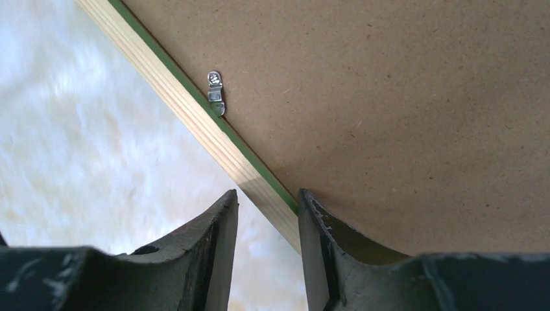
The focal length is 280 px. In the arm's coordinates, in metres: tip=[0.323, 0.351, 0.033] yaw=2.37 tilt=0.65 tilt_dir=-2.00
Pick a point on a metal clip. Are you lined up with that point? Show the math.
Metal clip: at (216, 92)
Spot straight below the gripper: (270, 192)
Error right in the picture ≈ -0.030 m
Error up in the picture ≈ 0.053 m
Picture right, in the arm's axes = (cos(yaw), sin(yaw)) = (cos(2.37), sin(2.37)) = (-0.717, 0.697)
Picture up, in the arm's axes = (-sin(yaw), cos(yaw)) = (-0.697, -0.717)
Move = error right × picture right + error up × picture up = -0.030 × (-0.717, 0.697) + 0.053 × (-0.697, -0.717) = (-0.015, -0.059) m
New position = tip + move = (0.323, 0.351) + (-0.015, -0.059) = (0.308, 0.292) m
Distance to move = √((-0.015)² + (-0.059)²) = 0.061 m
Lined up (within 0.02 m)? 0.061 ≥ 0.02, so no
